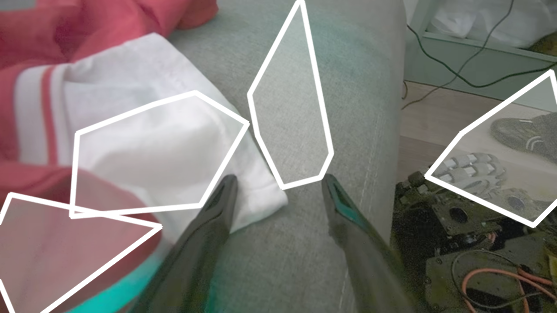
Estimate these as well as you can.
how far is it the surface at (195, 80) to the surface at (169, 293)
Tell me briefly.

4.2 in or so.

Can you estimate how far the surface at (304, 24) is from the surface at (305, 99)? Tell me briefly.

About 4.5 in apart.

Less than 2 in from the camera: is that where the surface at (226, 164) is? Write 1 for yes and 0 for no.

0

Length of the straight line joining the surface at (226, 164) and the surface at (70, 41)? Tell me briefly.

Around 5.3 in, point to point.

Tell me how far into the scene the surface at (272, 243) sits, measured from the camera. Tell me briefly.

About 3.4 in.

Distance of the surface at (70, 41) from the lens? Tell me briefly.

The camera is 4.9 in from the surface at (70, 41).

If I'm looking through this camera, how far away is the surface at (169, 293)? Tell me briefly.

2.1 in from the camera.

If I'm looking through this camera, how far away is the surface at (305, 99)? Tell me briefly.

That's 5.4 in.

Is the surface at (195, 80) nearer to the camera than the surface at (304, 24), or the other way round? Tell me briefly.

Looks like the surface at (195, 80).

